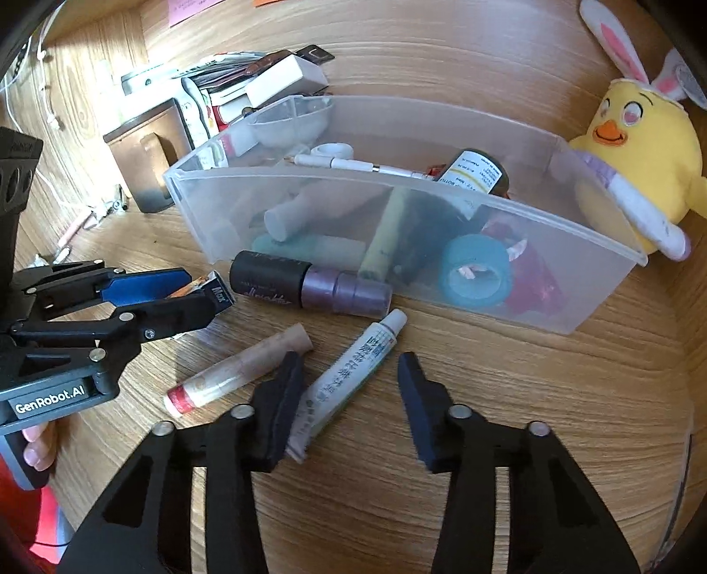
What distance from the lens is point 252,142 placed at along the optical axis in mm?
181

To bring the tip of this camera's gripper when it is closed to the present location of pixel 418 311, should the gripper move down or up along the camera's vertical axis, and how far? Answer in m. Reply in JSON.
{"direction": "up", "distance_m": 0.026}

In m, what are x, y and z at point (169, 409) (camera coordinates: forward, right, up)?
(0.104, -0.089, -0.058)

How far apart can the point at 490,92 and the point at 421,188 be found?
0.261m

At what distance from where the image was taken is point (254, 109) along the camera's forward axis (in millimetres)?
248

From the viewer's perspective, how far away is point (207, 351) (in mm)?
138

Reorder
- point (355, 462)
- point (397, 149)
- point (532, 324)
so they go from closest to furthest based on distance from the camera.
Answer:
point (355, 462)
point (532, 324)
point (397, 149)

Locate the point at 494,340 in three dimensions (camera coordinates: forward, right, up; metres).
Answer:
(0.131, 0.078, -0.026)

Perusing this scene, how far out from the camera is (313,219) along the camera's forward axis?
12.2cm

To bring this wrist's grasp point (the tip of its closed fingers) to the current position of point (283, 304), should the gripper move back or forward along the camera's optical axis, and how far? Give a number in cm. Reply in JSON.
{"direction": "forward", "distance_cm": 2.6}

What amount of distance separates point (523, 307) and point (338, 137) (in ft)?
0.714

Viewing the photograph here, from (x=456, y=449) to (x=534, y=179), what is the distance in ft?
0.796

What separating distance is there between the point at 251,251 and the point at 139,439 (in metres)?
0.135

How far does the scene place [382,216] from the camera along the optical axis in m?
0.108

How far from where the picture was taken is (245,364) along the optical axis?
11.8 centimetres

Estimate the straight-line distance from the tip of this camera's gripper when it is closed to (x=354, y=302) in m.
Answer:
0.032

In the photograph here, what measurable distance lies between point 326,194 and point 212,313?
0.272 ft

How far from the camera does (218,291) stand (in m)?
0.142

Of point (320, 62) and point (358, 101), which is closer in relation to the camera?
point (358, 101)

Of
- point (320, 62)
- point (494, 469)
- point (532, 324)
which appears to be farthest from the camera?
point (320, 62)

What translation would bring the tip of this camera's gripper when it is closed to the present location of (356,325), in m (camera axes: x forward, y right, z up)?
(0.014, 0.003, 0.019)

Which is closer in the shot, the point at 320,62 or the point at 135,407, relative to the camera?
the point at 135,407

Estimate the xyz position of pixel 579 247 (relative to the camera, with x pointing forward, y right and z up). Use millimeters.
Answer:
(81, 94, 18)

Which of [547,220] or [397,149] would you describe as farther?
[397,149]

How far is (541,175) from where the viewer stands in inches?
7.31

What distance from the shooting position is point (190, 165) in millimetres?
133
